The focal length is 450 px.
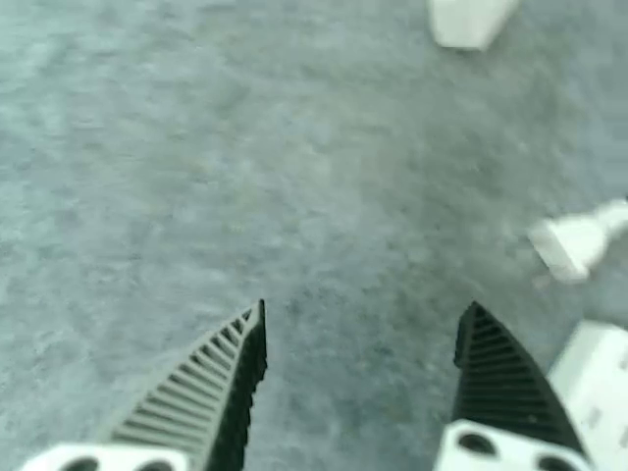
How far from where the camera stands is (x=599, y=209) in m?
0.166

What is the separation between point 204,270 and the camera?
15.4cm

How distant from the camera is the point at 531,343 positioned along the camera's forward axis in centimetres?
15.7

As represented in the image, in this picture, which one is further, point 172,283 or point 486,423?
point 172,283

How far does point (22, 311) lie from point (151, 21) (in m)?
0.113

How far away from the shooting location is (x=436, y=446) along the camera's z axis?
0.149 metres

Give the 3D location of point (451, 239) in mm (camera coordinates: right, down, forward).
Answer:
(53, 3, 161)

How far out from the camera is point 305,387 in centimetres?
14.9

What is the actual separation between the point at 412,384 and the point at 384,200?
6.4 centimetres

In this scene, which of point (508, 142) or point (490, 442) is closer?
point (490, 442)

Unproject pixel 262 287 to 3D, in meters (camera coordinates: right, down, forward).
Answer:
(-0.015, 0.020, 0.154)

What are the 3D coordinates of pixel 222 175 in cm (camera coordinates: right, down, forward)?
(-2.9, -2.0, 16.0)

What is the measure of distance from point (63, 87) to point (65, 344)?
91 mm

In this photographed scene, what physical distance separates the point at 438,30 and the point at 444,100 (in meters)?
0.026

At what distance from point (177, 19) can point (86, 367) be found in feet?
0.422

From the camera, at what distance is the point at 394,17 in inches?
6.89

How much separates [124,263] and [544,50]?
0.581 feet

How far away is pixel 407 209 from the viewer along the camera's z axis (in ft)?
0.531

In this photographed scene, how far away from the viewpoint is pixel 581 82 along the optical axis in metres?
0.174

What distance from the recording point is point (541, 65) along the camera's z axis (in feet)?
0.572

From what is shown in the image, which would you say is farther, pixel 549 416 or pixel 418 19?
pixel 418 19
